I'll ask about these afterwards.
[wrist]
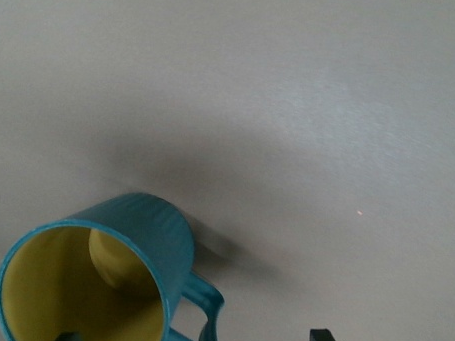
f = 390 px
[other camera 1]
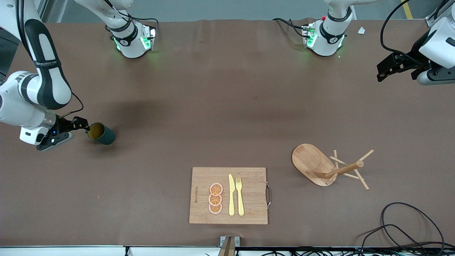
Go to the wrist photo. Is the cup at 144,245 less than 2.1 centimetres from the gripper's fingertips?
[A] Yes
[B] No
[B] No
